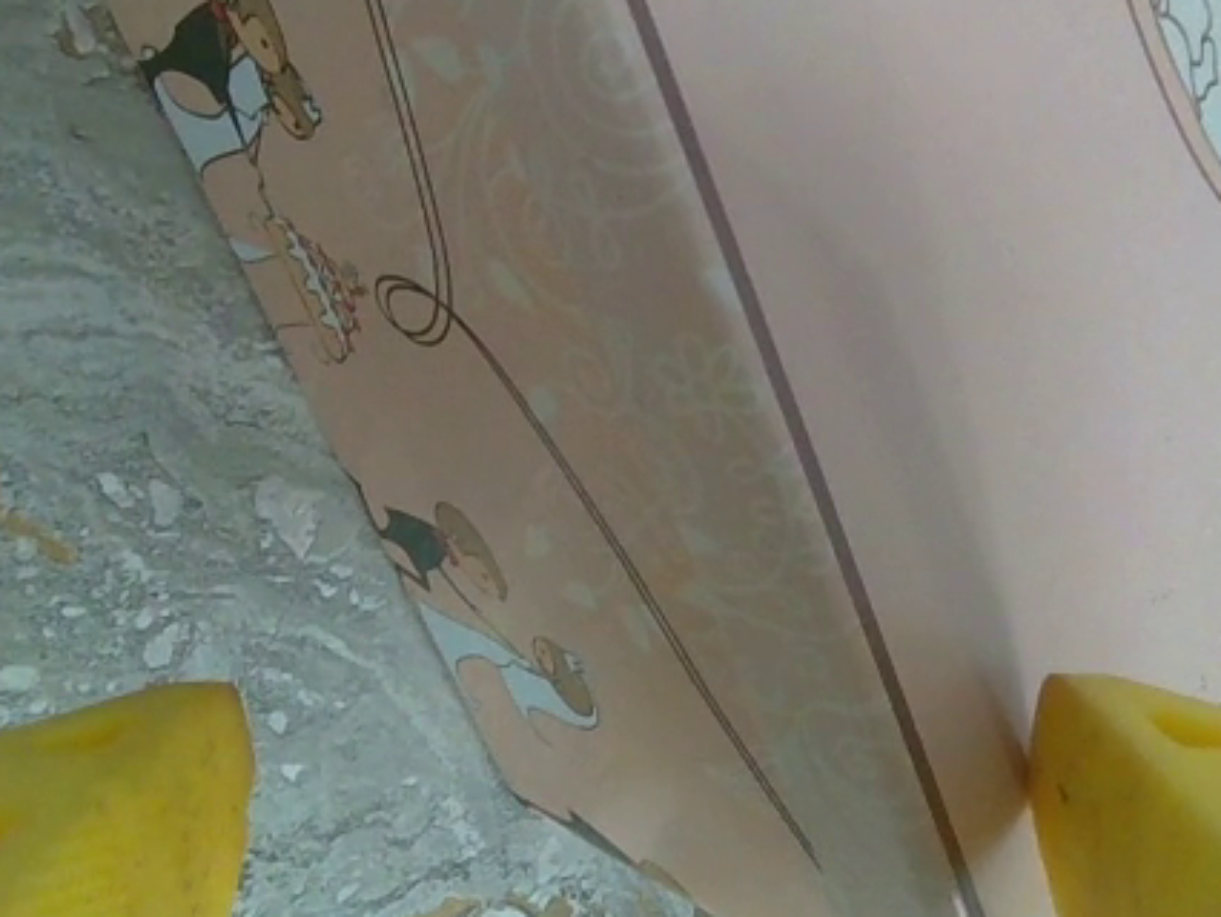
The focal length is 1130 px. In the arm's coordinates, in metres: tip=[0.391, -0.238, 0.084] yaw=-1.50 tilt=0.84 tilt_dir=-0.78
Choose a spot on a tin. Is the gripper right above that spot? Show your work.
Tin: pixel (921, 204)
Where the gripper would land: (303, 622)
Error right in the picture ~ 0.011 m
Error up in the picture ~ 0.043 m
Picture right, in the arm's axes = (cos(yaw), sin(yaw)) = (cos(-1.50), sin(-1.50)) = (0.071, -0.997)
Picture up, in the arm's axes = (-sin(yaw), cos(yaw)) = (0.997, 0.071)
Move = error right * picture right + error up * picture up = 0.011 * (0.071, -0.997) + 0.043 * (0.997, 0.071) = (0.044, -0.008) m
New position = tip + move = (0.391, -0.238) + (0.044, -0.008) = (0.435, -0.246) m
Distance to move = sqrt(0.044**2 + (-0.008)**2) = 0.045 m
Lined up (within 0.02 m)? 0.045 >= 0.02, so no
